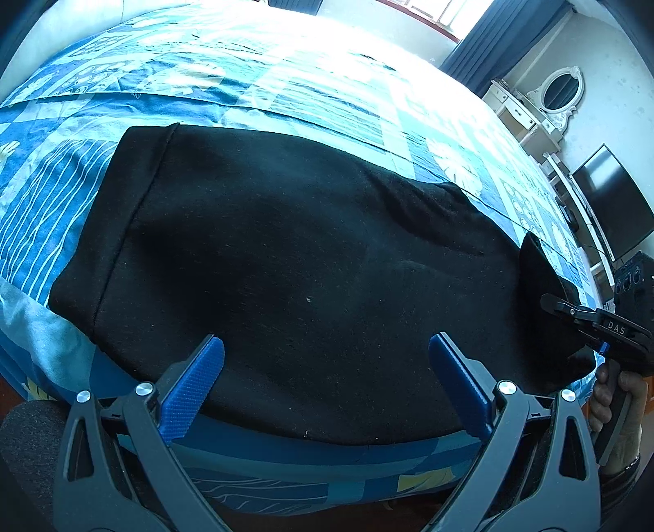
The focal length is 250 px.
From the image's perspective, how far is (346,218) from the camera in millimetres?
159

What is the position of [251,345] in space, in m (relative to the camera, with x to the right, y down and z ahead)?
(-0.035, 0.037, 0.110)

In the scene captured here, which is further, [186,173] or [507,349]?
[507,349]

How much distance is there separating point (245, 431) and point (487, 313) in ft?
0.685

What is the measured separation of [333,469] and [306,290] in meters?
0.108

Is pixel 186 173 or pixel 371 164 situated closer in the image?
pixel 186 173

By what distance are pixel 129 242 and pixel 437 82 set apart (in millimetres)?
1125

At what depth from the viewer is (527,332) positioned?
0.195m

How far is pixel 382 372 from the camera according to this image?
0.417 feet

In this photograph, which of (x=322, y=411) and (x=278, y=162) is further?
(x=278, y=162)

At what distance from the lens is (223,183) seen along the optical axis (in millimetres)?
137

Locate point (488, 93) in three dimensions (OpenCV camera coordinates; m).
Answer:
(1.962, -2.095, 2.046)

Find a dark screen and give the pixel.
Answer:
[612, 205]

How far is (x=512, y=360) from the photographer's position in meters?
0.176

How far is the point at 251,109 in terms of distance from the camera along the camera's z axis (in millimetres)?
231

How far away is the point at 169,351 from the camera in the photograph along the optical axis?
9.6 centimetres

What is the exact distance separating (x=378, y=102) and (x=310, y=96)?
0.142 metres

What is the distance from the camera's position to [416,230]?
0.193 m

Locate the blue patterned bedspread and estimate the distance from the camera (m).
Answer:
[285, 82], 0.290 m
